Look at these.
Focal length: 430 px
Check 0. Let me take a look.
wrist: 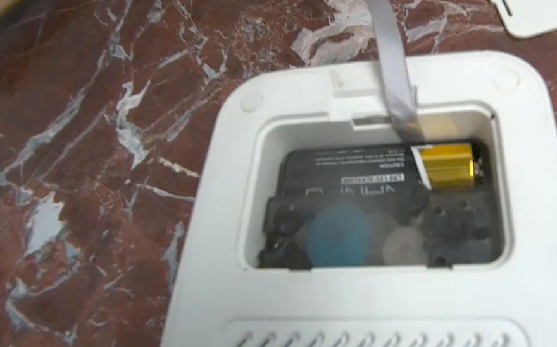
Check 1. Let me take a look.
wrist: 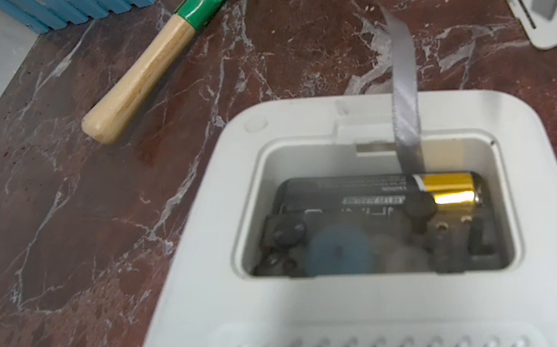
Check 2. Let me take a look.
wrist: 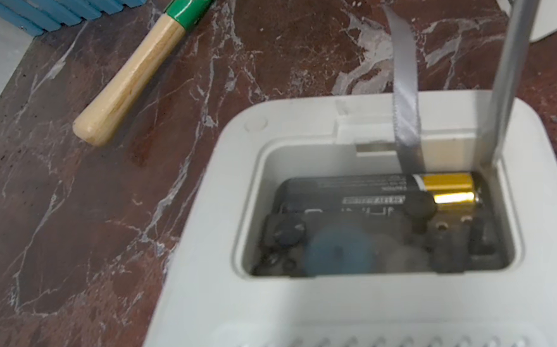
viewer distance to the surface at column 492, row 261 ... 84 millimetres
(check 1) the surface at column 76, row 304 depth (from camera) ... 267 millimetres
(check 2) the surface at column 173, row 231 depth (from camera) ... 237 millimetres
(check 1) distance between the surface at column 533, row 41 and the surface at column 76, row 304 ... 261 millimetres
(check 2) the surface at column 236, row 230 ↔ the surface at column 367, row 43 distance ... 132 millimetres
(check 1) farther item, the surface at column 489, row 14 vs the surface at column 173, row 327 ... The surface at column 489, row 14
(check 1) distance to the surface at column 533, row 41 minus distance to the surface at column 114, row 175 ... -156 millimetres
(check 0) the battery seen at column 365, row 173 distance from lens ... 105 millimetres
